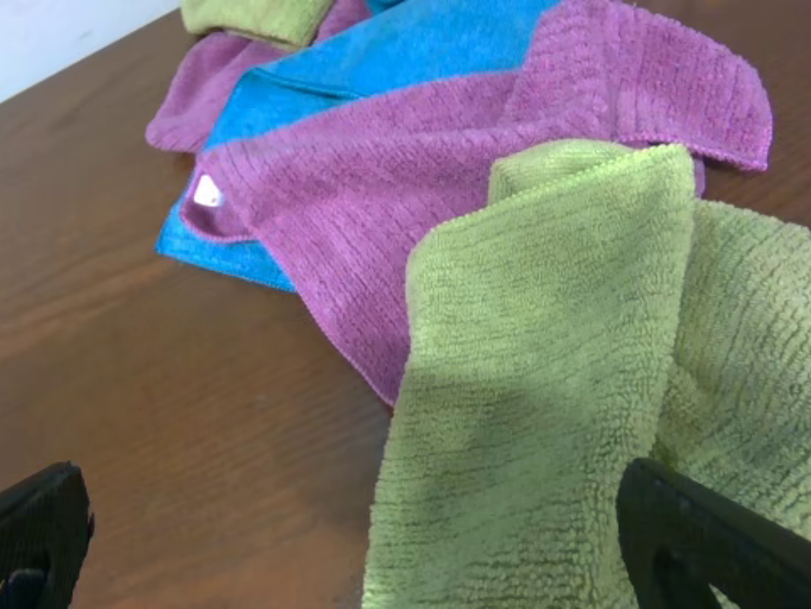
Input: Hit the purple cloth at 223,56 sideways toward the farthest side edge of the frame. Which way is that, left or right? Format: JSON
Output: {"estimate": "right"}
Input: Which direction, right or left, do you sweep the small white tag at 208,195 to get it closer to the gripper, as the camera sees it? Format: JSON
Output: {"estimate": "right"}
